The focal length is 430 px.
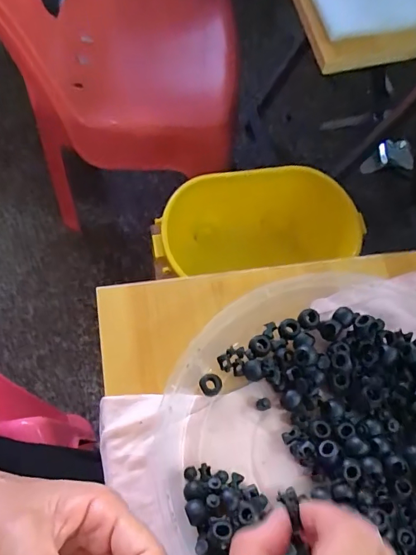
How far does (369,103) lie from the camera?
3.715 ft

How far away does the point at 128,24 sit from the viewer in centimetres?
79.6

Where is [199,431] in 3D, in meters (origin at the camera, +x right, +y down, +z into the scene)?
(-0.006, 0.112, 0.281)

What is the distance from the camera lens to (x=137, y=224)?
1.013m

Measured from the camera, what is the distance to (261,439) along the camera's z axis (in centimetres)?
28.2

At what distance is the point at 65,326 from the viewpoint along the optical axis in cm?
87.3

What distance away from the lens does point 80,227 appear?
97.8cm

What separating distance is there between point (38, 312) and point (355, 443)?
754 mm

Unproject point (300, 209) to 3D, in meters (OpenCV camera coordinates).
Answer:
(0.122, -0.071, 0.615)

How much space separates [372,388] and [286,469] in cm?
8.0

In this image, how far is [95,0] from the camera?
78.2cm

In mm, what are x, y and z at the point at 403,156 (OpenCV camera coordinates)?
(466, -249, 1143)

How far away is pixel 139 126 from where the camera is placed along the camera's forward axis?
0.703m

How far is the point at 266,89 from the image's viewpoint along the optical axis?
1.092 m

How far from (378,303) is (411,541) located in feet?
0.549

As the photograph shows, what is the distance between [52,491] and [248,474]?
131 mm

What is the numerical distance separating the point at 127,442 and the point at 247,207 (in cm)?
40.3

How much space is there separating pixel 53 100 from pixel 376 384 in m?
0.583
